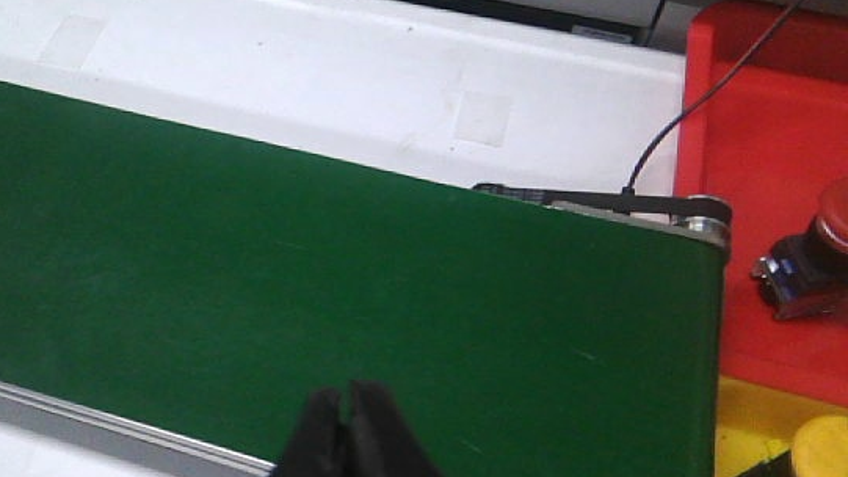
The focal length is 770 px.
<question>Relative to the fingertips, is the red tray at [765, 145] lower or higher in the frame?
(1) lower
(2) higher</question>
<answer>(2)</answer>
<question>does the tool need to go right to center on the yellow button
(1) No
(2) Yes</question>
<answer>(2)</answer>
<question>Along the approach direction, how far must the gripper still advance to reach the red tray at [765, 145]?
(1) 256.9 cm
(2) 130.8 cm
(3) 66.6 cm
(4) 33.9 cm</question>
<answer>(4)</answer>
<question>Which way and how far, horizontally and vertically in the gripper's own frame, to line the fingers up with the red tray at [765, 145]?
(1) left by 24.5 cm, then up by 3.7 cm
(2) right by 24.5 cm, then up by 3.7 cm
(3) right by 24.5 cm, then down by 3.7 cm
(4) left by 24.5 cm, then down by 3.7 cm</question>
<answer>(3)</answer>
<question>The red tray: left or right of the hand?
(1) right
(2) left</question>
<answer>(1)</answer>
